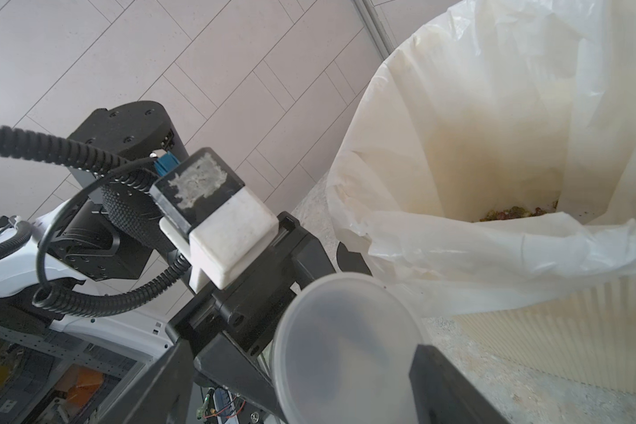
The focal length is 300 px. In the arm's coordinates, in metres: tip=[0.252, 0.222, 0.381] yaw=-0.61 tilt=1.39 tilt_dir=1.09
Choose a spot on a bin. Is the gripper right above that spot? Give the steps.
Bin: pixel (580, 344)
Going straight down, the gripper lands at: (312, 365)
Gap right in the picture ~ 0.096 m
Gap up in the picture ~ 0.066 m
Picture right, in the arm's axes = (cos(yaw), sin(yaw)) = (cos(-0.61), sin(-0.61)) = (0.820, -0.573)
Picture up, in the arm's axes = (-sin(yaw), cos(yaw)) = (0.573, 0.820)
Move = gap right * picture right + gap up * picture up = 0.096 * (0.820, -0.573) + 0.066 * (0.573, 0.820) = (0.117, -0.001) m
New position = tip + move = (0.252, 0.222) + (0.117, -0.001) = (0.369, 0.221) m
Distance to move = sqrt(0.117**2 + (-0.001)**2) = 0.117 m
Lined up (within 0.02 m)? 0.117 >= 0.02, so no
